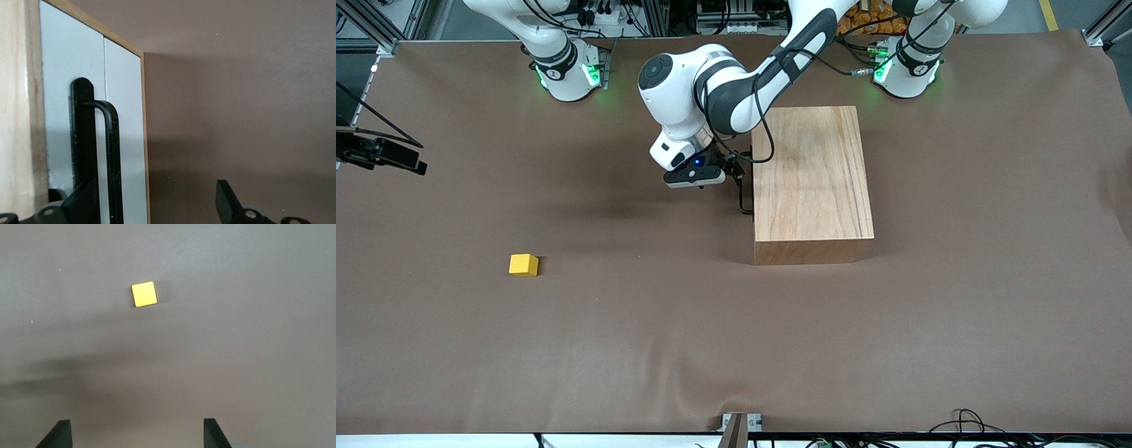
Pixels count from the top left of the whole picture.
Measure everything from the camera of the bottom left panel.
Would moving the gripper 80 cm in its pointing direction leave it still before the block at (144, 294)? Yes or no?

No

